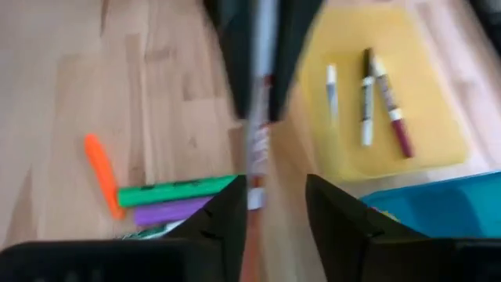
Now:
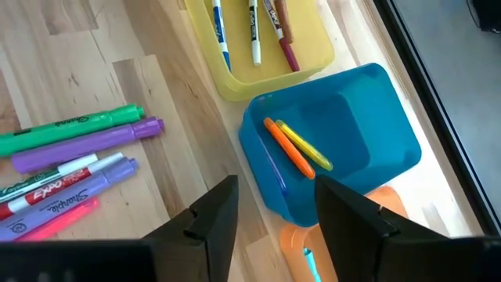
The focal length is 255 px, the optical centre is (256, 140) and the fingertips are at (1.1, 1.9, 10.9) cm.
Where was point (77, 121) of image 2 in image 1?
[191, 184]
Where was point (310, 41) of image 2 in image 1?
[432, 129]
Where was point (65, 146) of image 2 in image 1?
[177, 206]
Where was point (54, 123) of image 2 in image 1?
[172, 183]
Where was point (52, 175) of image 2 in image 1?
[161, 232]
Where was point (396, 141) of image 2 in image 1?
out of view
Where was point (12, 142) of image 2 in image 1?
[137, 195]
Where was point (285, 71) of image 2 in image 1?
[395, 156]
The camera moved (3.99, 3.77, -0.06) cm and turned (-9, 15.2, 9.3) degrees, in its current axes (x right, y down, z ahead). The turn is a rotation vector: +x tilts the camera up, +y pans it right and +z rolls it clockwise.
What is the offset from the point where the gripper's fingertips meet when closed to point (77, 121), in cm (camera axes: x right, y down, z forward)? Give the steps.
Same point in image 1: (191, 184)
Lens distortion: small
Without the rotation = (191, 184) rotated by (9, -15.2, -9.3) degrees = (120, 163)
Shift in x = 120 − 77 = 43 px
Pixels from centre = 120 − 256 = -136 px
Depth = (focal length × move right − pixels from centre × move ahead) ÷ shift = (255 × 3.99 − (-136) × (-0.06)) ÷ 43 = (1017.45 − 8.16) ÷ 43 = 1009.29 ÷ 43 = 23.5 cm
Right of the camera ≈ -16.7 cm
Down from the camera ≈ -1.8 cm
From the fingertips = (right, down, depth) − fingertips = (-16.7, -1.8, 23.5) − (1.1, 1.9, 10.9) = (-17.8, -3.7, 12.6) cm
Would closing now pinch that exact spot? no
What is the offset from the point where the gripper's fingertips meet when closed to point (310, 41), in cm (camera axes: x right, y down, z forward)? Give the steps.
Same point in image 1: (432, 129)
Lens distortion: small
Without the rotation = (432, 129) rotated by (9, -15.2, -9.3) degrees = (343, 72)
Shift in x = 343 − 310 = 33 px
Pixels from centre = 343 − 256 = 87 px
Depth = (focal length × move right − pixels from centre × move ahead) ÷ shift = (255 × 3.99 − 87 × (-0.06)) ÷ 33 = (1017.45 − (-5.22)) ÷ 33 = 1022.67 ÷ 33 = 31.0 cm
Right of the camera = (x − centre x) × depth ÷ focal length = (310 − 256) × 31.0 ÷ 255 = 6.6 cm
Down from the camera = (y − centre y) × depth ÷ focal length = (41 − 140) × 31.0 ÷ 255 = -12.0 cm
From the fingertips = (right, down, depth) − fingertips = (6.6, -12.0, 31.0) − (1.1, 1.9, 10.9) = (5.5, -13.9, 20.1) cm
Would closing now pinch that exact spot? no
